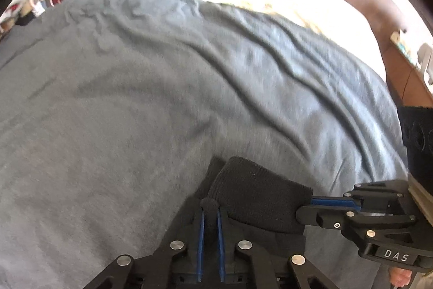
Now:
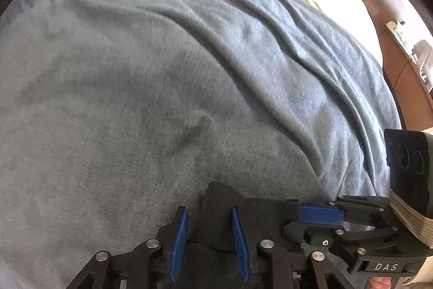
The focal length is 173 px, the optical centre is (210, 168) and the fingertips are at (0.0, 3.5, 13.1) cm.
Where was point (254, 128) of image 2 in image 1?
[251, 125]
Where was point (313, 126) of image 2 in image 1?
[303, 127]
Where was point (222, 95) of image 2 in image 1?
[226, 101]
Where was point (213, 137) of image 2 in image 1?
[217, 129]
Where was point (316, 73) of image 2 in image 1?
[310, 86]
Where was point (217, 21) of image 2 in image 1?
[226, 49]
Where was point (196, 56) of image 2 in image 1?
[207, 74]
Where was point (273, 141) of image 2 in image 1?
[267, 135]
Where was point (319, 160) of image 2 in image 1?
[308, 154]
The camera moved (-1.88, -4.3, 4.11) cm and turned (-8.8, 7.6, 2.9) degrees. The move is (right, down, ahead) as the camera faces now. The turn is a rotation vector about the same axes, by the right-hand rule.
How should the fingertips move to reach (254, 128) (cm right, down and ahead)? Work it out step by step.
Same point in image 1: (251, 125)
Lens distortion: small
Corrected for the turn = (251, 125) rotated by (8.8, -7.6, -2.9) degrees = (226, 95)
Shift in y = 95 - 128 = -33 px
Pixels from centre = 95 - 168 = -73 px
Depth = (focal length × move down - pixels from centre × move ahead) / shift = (173 × (-4.3) - (-73) × 4.11) / (-33) = (-743.9 - (-300.03)) / (-33) = -443.87 / (-33) = 13.5 cm
Right of the camera ≈ 3.6 cm
Down from the camera ≈ -3.3 cm
From the fingertips = (right, down, depth) - fingertips = (3.6, -3.3, 13.5) - (0.0, 3.5, 13.1) = (3.6, -6.8, 0.4) cm
If I closed now, would that point be between the fingertips? no
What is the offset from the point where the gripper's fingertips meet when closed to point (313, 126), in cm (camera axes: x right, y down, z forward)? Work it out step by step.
Same point in image 1: (303, 127)
Lens distortion: large, but it mostly cancels out here
Corrected for the turn = (303, 127) rotated by (8.8, -7.6, -2.9) degrees = (276, 97)
Shift in x = 276 - 313 = -37 px
Pixels from centre = 276 - 210 = 66 px
Depth = (focal length × move right - pixels from centre × move ahead) / shift = (173 × (-1.88) - 66 × 4.11) / (-37) = (-325.24 - 271.26) / (-37) = -596.5 / (-37) = 16.1 cm
Right of the camera ≈ 11.4 cm
Down from the camera ≈ -4.6 cm
From the fingertips = (right, down, depth) - fingertips = (11.4, -4.6, 16.1) - (0.0, 3.5, 13.1) = (11.4, -8.1, 3.0) cm
If I closed now, would that point be between the fingertips? no
